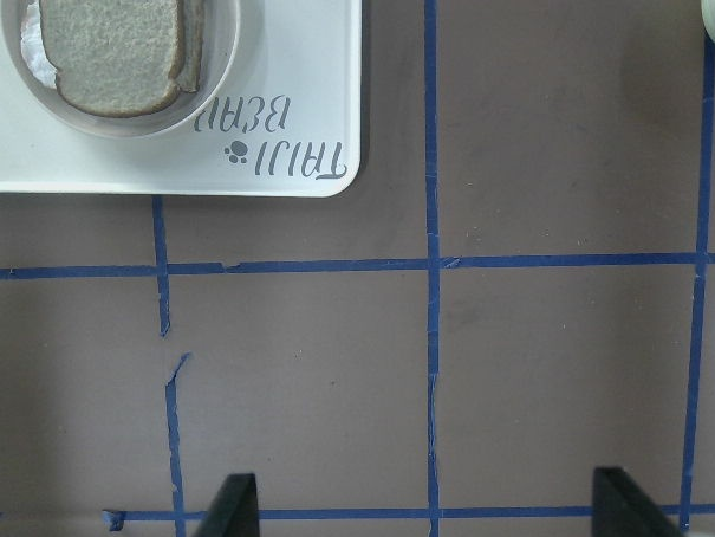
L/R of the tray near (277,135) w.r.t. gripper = Left
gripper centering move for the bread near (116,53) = Left: 223 millimetres and up: 215 millimetres
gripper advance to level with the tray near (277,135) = 333 millimetres
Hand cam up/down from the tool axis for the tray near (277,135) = Up
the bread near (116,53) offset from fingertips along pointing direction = 293 millimetres
